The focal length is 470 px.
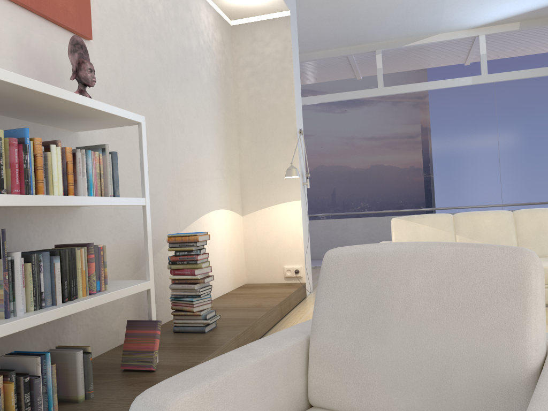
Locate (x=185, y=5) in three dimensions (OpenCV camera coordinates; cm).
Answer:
(-81, -185, 438)

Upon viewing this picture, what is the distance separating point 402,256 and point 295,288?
12.1 feet

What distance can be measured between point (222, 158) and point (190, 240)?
1.87 m

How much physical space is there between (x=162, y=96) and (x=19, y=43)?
148 centimetres

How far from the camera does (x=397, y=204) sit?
45.2 ft

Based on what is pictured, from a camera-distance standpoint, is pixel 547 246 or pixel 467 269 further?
pixel 547 246

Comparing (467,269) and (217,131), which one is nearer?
(467,269)

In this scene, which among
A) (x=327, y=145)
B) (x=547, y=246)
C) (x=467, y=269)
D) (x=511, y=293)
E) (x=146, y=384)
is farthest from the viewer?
(x=327, y=145)

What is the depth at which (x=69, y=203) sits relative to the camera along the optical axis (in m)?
2.05

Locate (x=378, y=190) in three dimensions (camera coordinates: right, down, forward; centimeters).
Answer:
(296, -43, 1352)

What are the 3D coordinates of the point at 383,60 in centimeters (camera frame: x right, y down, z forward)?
(191, -252, 827)

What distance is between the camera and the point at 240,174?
5.52m

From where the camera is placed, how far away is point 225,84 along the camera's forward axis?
524 centimetres

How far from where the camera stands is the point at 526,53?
8.31m

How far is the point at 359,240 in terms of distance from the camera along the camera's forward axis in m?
8.81

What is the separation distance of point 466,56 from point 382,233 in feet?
11.3

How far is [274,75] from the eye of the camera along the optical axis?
17.7 ft

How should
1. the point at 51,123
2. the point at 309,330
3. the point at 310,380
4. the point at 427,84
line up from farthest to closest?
the point at 427,84
the point at 51,123
the point at 309,330
the point at 310,380

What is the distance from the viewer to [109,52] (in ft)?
10.4

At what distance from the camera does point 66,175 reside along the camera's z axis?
2.15 meters

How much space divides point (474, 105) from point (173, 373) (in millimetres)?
6442

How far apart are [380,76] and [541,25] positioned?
7.82 feet

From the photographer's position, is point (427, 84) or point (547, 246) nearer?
point (547, 246)
